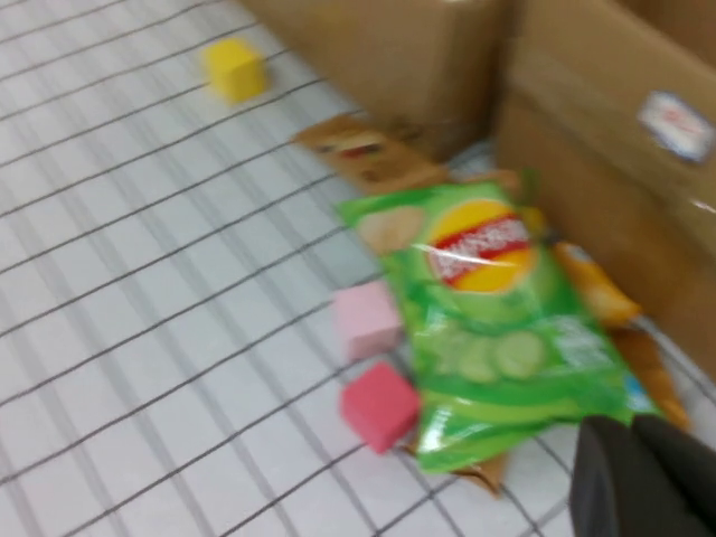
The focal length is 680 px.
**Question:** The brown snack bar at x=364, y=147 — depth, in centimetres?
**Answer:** Looks like 52.1 cm.

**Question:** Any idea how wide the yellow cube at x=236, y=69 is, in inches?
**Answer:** I'd put it at 2.0 in.

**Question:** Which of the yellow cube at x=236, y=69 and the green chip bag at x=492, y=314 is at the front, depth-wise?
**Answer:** The green chip bag, by the look of it.

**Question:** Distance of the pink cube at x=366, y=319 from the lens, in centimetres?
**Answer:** Maybe 43.1 cm.

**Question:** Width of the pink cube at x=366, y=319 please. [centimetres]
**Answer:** Close to 4.0 cm.

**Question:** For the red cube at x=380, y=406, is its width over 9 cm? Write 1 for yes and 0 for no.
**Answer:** 0

